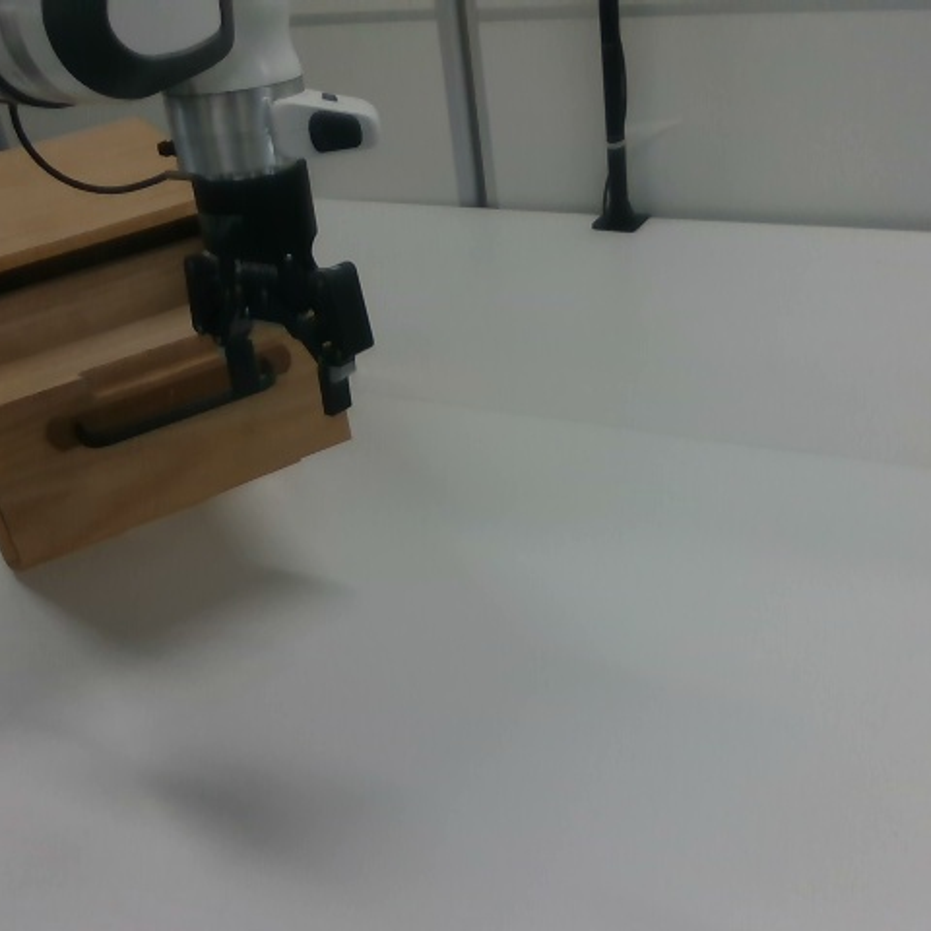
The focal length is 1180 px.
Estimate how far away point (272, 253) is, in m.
0.750
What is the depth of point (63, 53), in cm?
61.8
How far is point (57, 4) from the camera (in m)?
0.607
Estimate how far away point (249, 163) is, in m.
0.719
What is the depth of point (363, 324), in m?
0.768
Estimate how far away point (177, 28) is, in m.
0.639
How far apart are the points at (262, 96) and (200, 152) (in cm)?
5.2
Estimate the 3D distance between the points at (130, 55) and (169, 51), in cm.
2.2
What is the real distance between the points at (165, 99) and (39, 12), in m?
0.119
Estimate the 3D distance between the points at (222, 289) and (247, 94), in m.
0.172
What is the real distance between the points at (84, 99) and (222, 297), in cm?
20.8
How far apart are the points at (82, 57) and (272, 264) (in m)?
0.188
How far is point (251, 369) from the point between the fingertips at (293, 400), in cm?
4.6
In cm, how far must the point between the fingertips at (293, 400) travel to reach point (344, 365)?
6.5
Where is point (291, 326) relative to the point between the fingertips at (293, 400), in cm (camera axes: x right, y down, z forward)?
0.7, -4.5, -5.9
